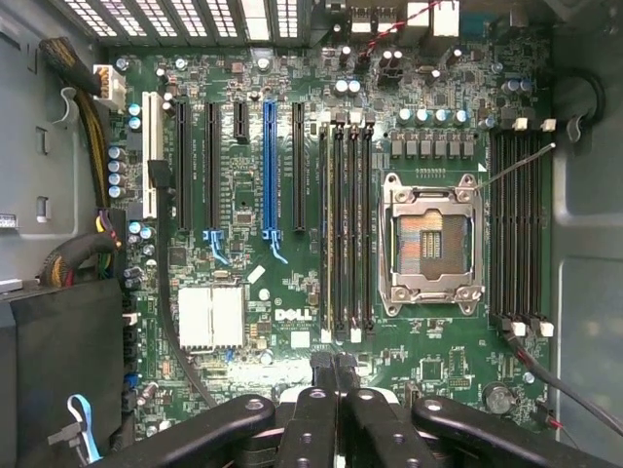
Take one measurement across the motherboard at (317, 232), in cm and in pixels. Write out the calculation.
Physical size ≈ 30.1 cm
Opposite edges: (128, 238), (548, 226)
Size in the image = sqrt((548 - 128)^2 + (238 - 226)^2) = 420 px
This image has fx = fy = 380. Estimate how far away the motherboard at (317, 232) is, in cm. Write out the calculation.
Distance from the camera = focal length * physical size / size in the image = 380 * 30.1 / 420 = 27.2 cm
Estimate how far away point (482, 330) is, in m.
0.281
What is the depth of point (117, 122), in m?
0.272
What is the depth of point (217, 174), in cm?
27.1
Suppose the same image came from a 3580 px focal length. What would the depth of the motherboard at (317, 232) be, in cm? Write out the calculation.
Distance from the camera = focal length * physical size / size in the image = 3580 * 30.1 / 420 = 256.6 cm
